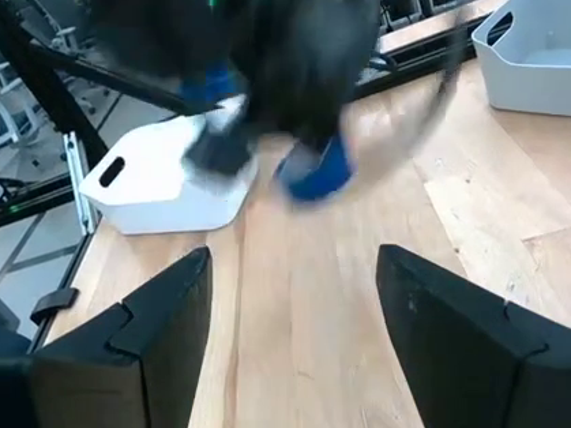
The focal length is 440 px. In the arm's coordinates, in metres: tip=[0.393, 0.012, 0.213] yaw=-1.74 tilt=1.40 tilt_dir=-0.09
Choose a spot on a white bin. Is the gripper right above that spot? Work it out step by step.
White bin: at (563, 70)
Where the gripper would land: below the picture
Offset right in the picture ≈ 0.225 m
Offset up in the picture ≈ 0.298 m
Picture right, in the arm's axes = (cos(yaw), sin(yaw)) = (cos(-1.74), sin(-1.74)) = (-0.168, -0.986)
Picture up, in the arm's axes = (-sin(yaw), cos(yaw)) = (0.986, -0.168)
Move = offset right * picture right + offset up * picture up = 0.225 * (-0.168, -0.986) + 0.298 * (0.986, -0.168) = (0.256, -0.272) m
New position = tip + move = (0.393, 0.012) + (0.256, -0.272) = (0.649, -0.260) m
Distance to move = sqrt(0.256^2 + (-0.272)^2) = 0.374 m
Lined up (within 0.02 m)? 0.374 >= 0.02, so no
